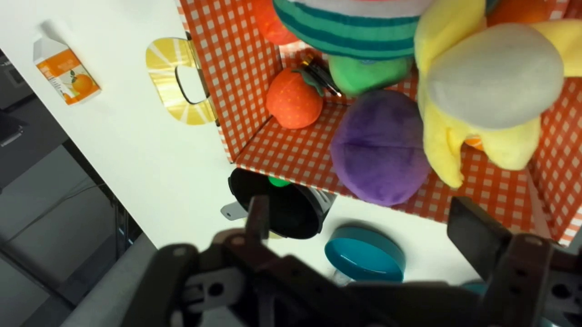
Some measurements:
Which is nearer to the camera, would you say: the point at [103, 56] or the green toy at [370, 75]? green toy at [370, 75]
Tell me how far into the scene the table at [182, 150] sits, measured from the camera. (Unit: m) 0.551
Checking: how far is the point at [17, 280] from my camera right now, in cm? 254.4
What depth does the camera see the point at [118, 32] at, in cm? 42.9
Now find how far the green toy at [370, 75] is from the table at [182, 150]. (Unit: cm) 40.0
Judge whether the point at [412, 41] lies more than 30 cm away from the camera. No.
